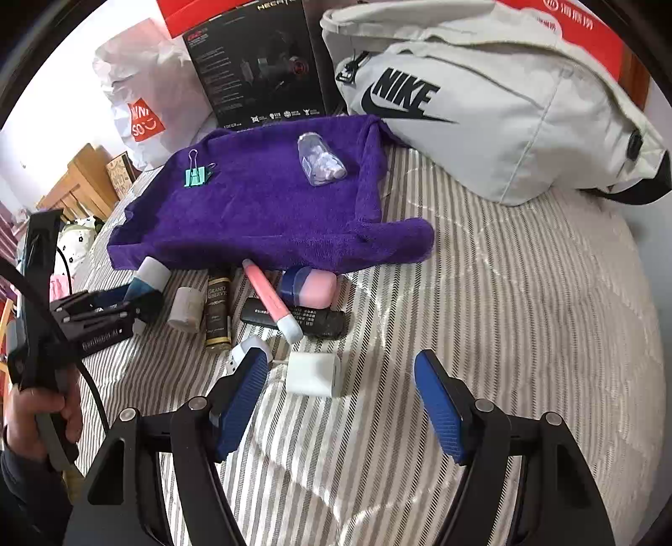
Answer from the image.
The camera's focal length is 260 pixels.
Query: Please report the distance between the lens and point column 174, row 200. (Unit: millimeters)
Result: 301
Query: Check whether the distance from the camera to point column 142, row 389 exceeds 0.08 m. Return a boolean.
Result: True
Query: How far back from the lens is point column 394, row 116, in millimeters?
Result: 240
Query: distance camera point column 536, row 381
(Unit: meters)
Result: 0.137
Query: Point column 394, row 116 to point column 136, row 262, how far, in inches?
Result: 13.5
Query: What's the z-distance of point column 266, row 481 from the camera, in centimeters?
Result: 13.1
